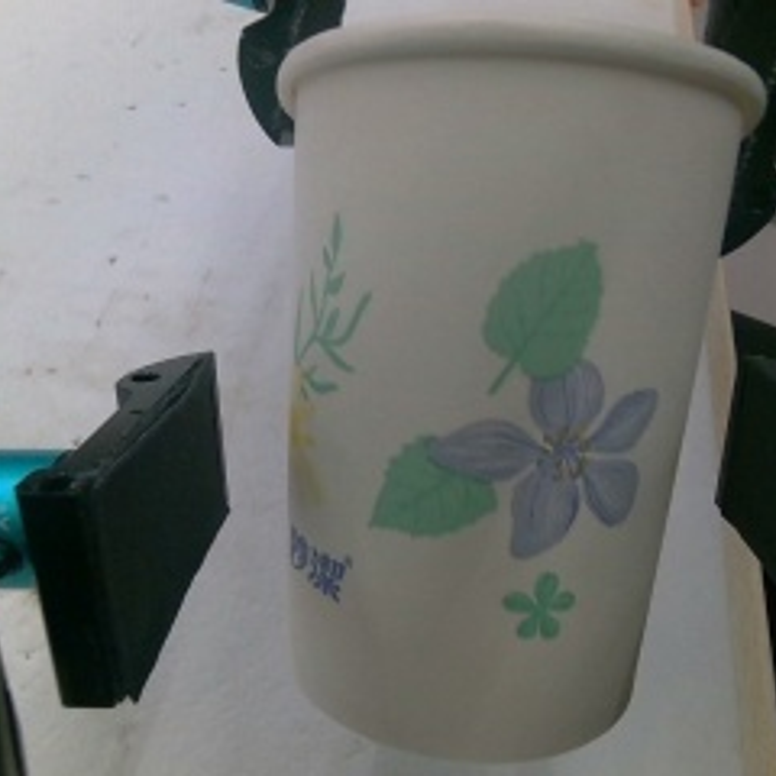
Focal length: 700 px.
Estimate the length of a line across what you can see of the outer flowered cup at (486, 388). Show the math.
Real size: about 4.8 cm
Endpoints: (295, 388), (690, 388)
Apparent size = 690 - 295 = 395 px
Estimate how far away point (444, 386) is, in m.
0.07
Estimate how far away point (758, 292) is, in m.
1.02
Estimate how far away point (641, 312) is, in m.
0.08
